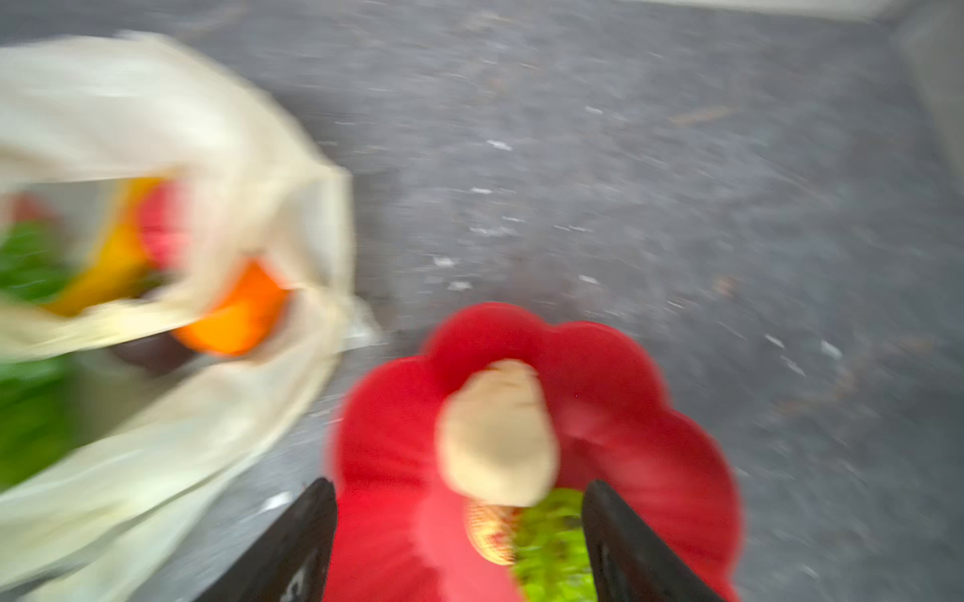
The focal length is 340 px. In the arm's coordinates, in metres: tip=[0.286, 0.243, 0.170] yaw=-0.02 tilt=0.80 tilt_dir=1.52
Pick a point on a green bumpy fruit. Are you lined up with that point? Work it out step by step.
Green bumpy fruit: at (550, 569)
Spot straight below the gripper: (452, 458)
Gap right in the picture ≈ 0.051 m
Gap up in the picture ≈ -0.049 m
Picture right, in the arm's axes = (cos(yaw), sin(yaw)) = (cos(-0.02), sin(-0.02)) = (1.000, -0.020)
Picture up, in the arm's axes = (-sin(yaw), cos(yaw)) = (0.020, 1.000)
Move = gap right · picture right + gap up · picture up = 0.051 · (1.000, -0.020) + (-0.049) · (0.020, 1.000) = (0.050, -0.050) m
Target = tip + move = (0.286, 0.243) + (0.050, -0.050) = (0.336, 0.193) m
Length of the move = √(0.050² + (-0.050)²) = 0.071 m
Lined up (within 0.02 m)? 0.071 ≥ 0.02, so no
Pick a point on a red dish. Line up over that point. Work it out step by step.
Red dish: at (403, 557)
Spot straight below the gripper: (452, 458)
Gap right in the picture ≈ -0.031 m
Gap up in the picture ≈ -0.061 m
Picture right, in the arm's axes = (cos(yaw), sin(yaw)) = (cos(-0.02), sin(-0.02)) = (1.000, -0.020)
Picture up, in the arm's axes = (-sin(yaw), cos(yaw)) = (0.020, 1.000)
Move = gap right · picture right + gap up · picture up = -0.031 · (1.000, -0.020) + (-0.061) · (0.020, 1.000) = (-0.032, -0.060) m
Target = tip + move = (0.286, 0.243) + (-0.032, -0.060) = (0.254, 0.183) m
Length of the move = √((-0.032)² + (-0.060)²) = 0.068 m
Lined up to begin with (within 0.02 m)? 0.068 ≥ 0.02, so no
